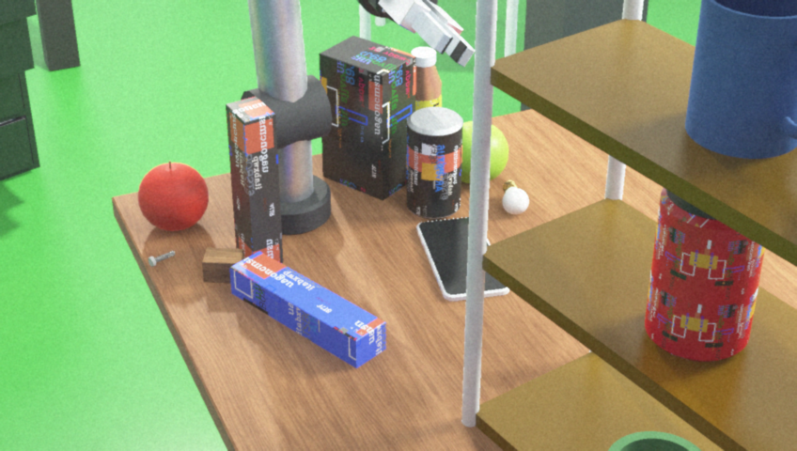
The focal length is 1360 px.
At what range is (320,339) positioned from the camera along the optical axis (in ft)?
4.673

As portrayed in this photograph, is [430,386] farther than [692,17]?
No

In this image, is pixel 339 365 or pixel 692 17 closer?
pixel 339 365

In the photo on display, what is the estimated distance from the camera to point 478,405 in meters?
1.317

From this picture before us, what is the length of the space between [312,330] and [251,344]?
0.067m

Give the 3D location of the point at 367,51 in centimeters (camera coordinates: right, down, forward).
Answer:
(-3.8, -20.9, 163.6)

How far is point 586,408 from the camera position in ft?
4.346

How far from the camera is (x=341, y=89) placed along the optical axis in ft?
5.361

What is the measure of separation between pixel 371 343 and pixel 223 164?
6.346 ft

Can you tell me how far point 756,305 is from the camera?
1153 mm

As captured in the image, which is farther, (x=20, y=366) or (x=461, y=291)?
(x=20, y=366)

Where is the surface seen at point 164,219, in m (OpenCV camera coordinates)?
(-0.272, -0.007, 1.579)

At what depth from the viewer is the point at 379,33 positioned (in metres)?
3.909

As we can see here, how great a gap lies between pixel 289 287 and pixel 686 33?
270.4cm

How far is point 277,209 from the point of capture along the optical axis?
1.520 m

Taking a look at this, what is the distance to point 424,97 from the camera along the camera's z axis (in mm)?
1716

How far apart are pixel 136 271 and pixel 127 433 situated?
521 millimetres

